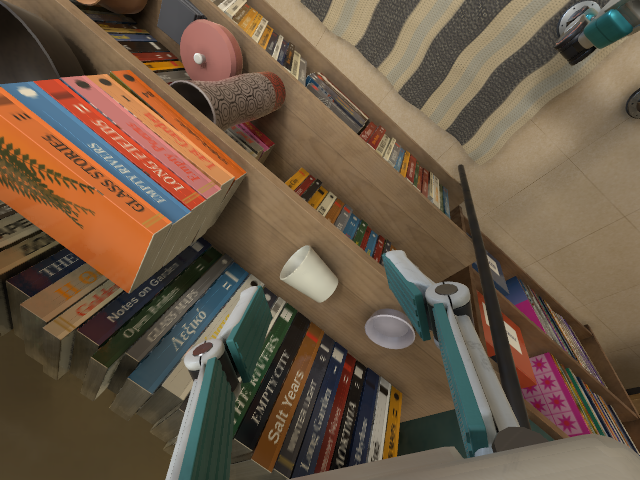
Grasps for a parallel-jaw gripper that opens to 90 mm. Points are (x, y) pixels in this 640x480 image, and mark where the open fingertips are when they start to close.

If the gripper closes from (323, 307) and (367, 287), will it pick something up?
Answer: No

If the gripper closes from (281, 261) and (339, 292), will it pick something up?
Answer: Yes

